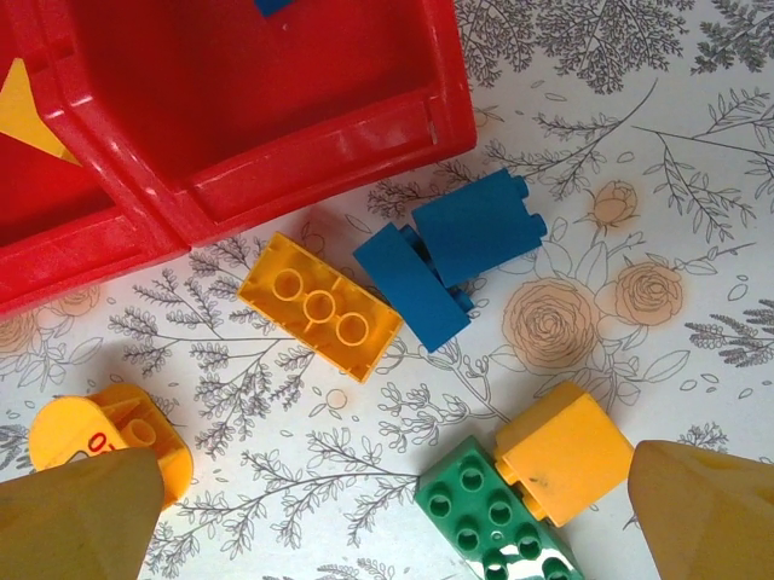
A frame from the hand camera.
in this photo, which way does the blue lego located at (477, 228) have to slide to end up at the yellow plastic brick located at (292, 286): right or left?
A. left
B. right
A

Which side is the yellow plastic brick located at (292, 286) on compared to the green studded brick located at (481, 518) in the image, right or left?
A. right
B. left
B

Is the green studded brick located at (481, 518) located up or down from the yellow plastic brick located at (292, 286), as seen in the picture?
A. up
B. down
B

